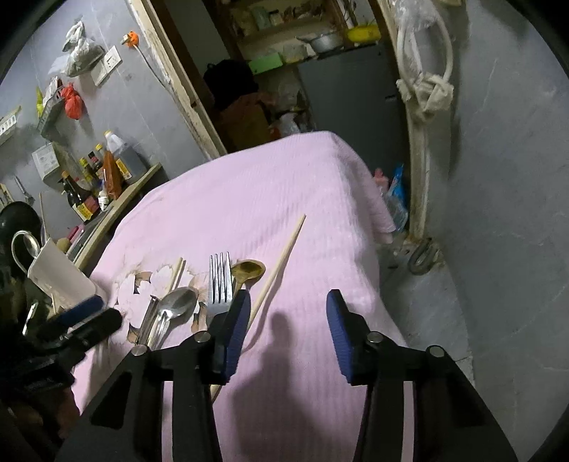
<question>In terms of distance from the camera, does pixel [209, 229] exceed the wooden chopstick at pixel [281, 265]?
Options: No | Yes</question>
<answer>Yes</answer>
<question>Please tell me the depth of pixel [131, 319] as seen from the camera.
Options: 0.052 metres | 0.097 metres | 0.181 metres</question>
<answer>0.181 metres</answer>
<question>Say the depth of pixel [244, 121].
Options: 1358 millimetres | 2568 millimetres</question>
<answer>1358 millimetres</answer>
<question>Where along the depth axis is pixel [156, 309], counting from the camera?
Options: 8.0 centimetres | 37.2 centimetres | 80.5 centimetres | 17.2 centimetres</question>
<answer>17.2 centimetres</answer>
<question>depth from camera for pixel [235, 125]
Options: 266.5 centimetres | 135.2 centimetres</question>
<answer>135.2 centimetres</answer>
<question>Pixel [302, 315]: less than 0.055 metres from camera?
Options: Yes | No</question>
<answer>No</answer>
